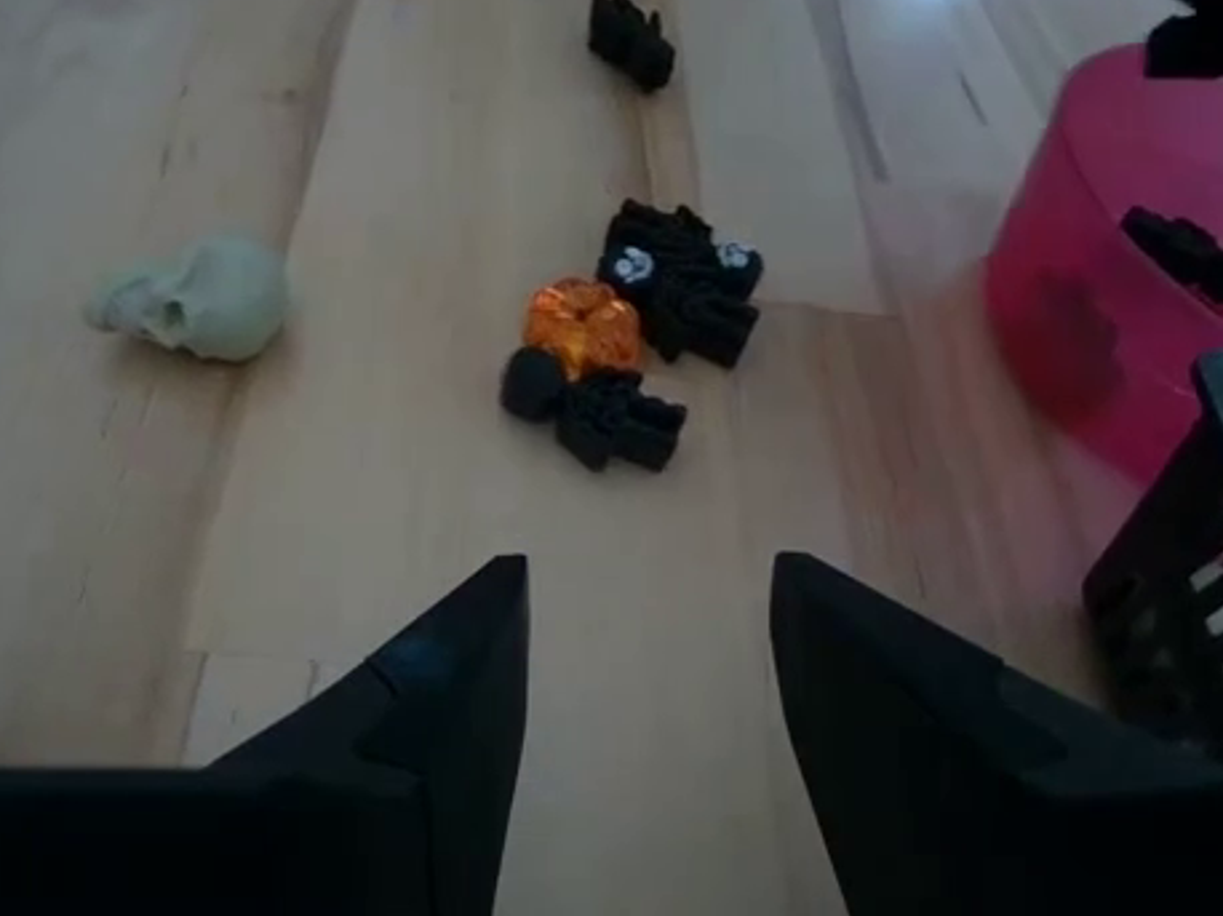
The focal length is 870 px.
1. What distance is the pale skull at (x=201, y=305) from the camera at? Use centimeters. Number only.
15.0
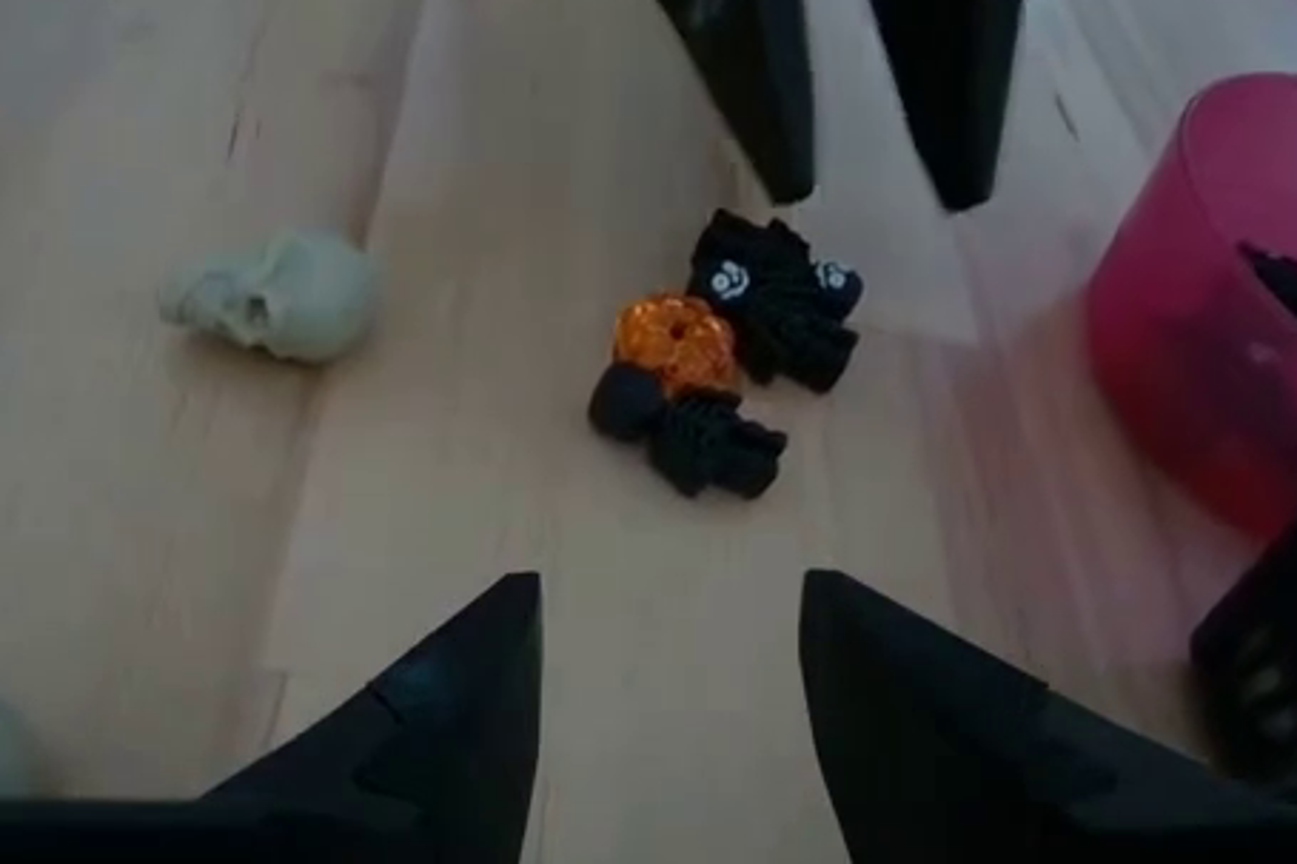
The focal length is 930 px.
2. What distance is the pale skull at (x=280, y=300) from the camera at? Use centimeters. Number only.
15.1
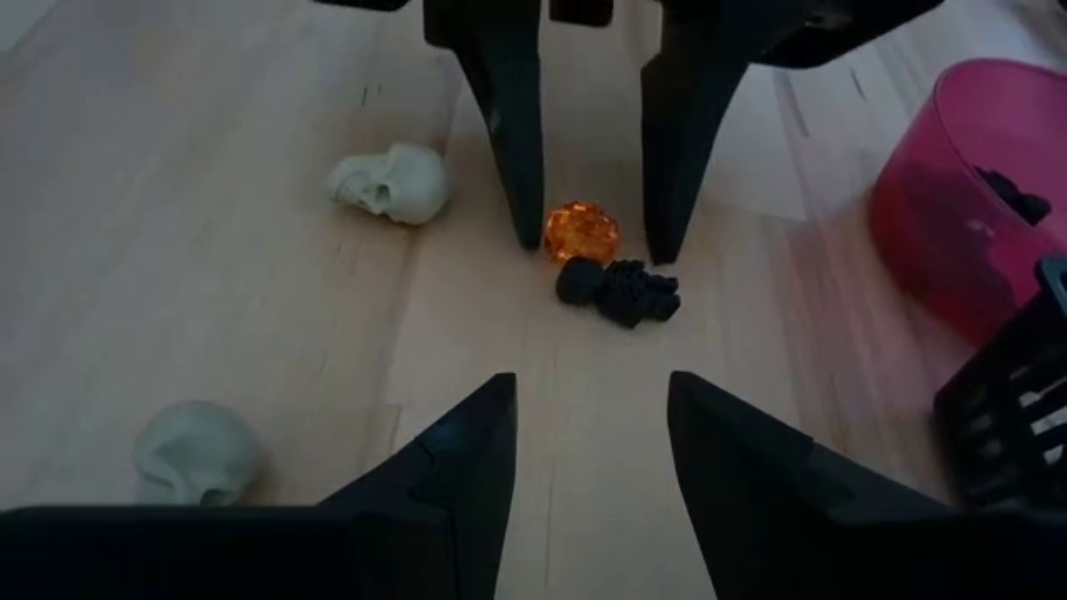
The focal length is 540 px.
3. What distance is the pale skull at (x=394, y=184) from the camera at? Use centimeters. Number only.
15.0
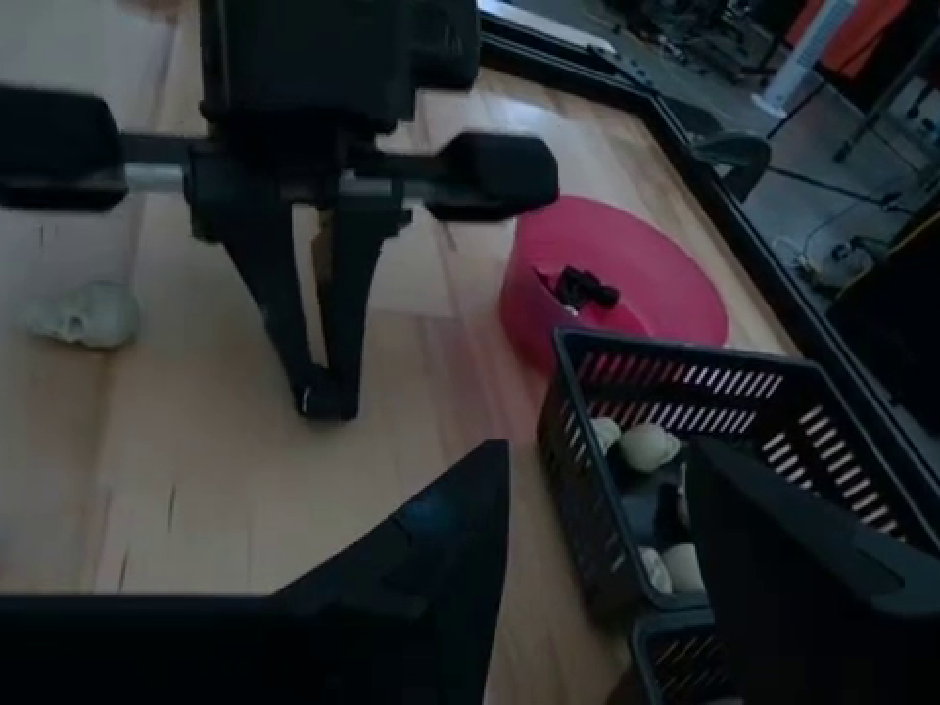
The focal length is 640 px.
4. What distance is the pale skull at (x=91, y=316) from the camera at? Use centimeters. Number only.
21.0
